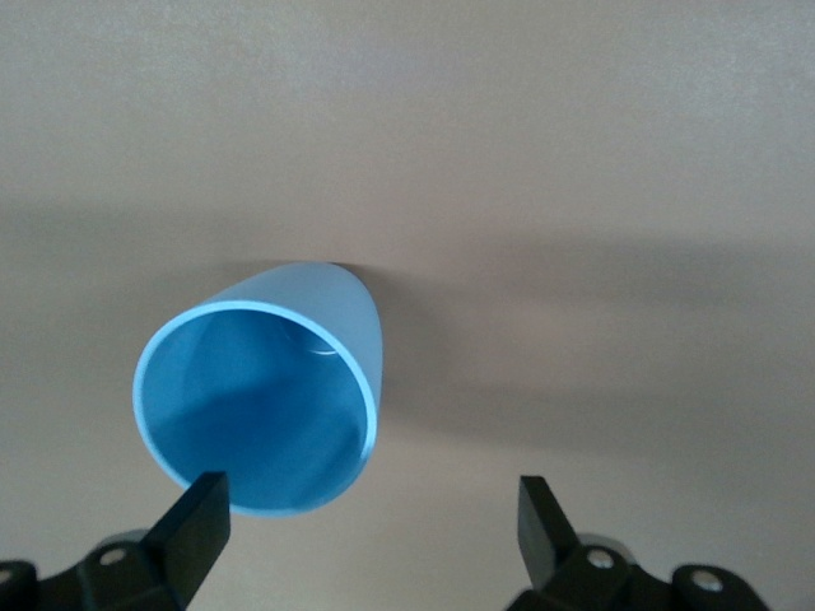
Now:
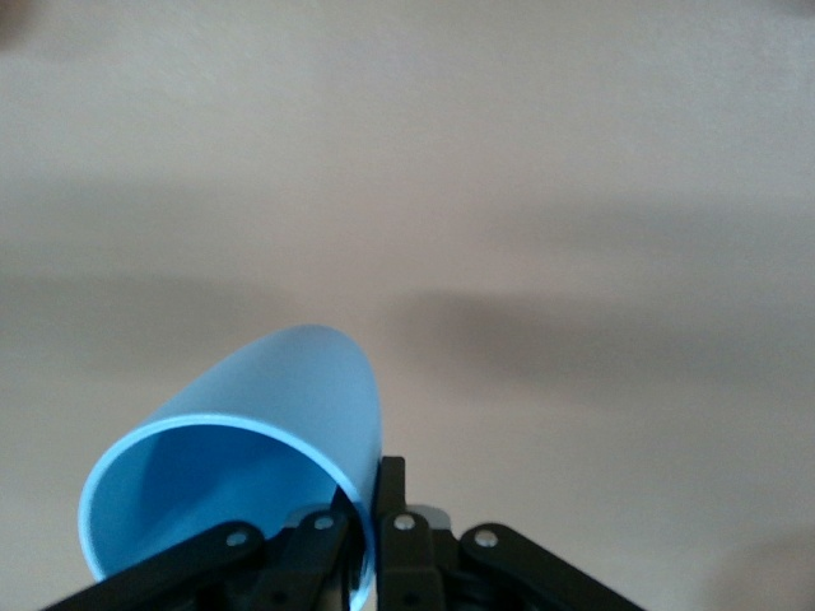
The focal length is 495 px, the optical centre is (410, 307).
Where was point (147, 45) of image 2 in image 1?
out of view
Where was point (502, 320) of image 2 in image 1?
[482, 239]
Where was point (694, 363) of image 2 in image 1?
[769, 312]
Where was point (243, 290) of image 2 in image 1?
[90, 188]
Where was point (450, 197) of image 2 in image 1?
[402, 33]
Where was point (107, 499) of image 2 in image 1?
moved
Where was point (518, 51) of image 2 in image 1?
out of view
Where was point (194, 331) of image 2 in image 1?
[19, 254]
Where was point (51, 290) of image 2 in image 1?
out of view
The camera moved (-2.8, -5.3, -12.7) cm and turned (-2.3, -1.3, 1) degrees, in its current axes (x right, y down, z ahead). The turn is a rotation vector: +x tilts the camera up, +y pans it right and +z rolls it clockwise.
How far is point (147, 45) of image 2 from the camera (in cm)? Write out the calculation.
In image 1: out of view, so can't triangulate
Estimated depth ≈ 31.0 cm
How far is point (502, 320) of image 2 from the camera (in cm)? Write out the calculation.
In image 1: (482, 239)
Lens distortion: small
Corrected for the turn = (482, 239) rotated by (2.3, 1.3, -1) degrees = (493, 217)
Disparity in y = 217 − 320 = -103 px
Pixels from centre = 217 − 307 = -90 px
Depth = (focal length × move down − pixels from centre × move ahead) ÷ disparity = (495 × (-5.3) − (-90) × (-12.7)) ÷ (-103) = (-2623.5 − 1143) ÷ (-103) = -3766.5 ÷ (-103) = 36.6 cm
